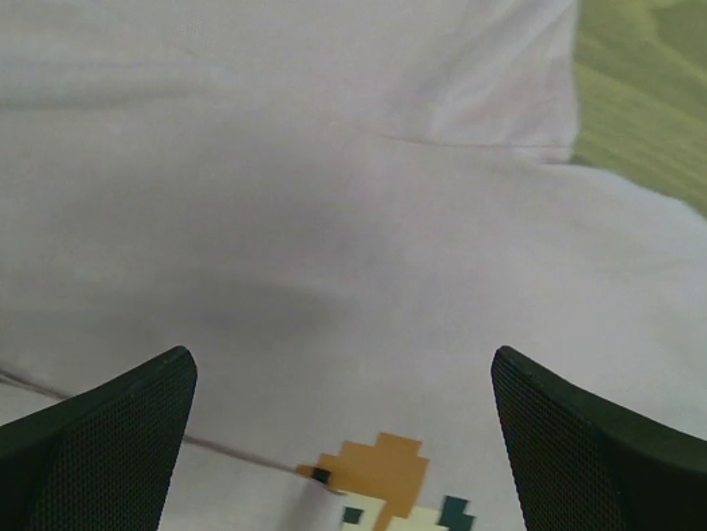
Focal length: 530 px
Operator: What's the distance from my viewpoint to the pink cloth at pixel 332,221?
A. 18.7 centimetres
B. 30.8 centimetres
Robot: A
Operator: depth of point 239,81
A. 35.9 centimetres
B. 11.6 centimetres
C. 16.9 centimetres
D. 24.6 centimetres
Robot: C
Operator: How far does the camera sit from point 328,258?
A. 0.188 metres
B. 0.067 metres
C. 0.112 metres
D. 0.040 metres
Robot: A
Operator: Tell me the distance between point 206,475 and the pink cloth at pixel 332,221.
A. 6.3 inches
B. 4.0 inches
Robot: B
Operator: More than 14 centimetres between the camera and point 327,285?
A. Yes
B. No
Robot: A
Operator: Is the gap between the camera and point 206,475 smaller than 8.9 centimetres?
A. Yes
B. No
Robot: B
